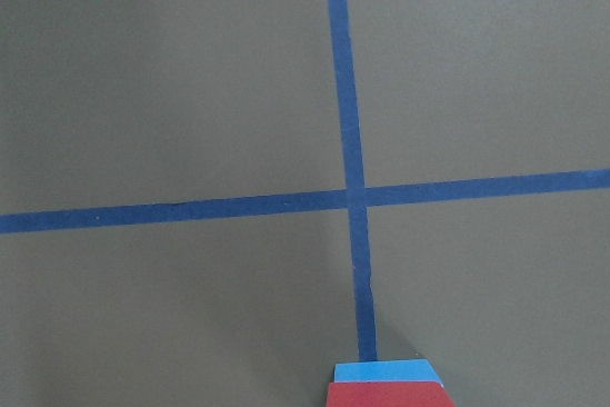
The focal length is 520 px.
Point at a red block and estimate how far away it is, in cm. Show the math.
Pixel: (351, 399)
Edge pixels: (328, 398), (451, 400)
Size in the image = sqrt((451 - 328)^2 + (400 - 398)^2) = 123 px
Actual size: about 4.8 cm
Depth = focal length * actual size / size in the image = 520 * 4.8 / 123 = 20.3 cm
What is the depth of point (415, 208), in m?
0.274
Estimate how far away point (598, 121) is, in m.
0.271
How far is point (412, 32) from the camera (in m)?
0.267
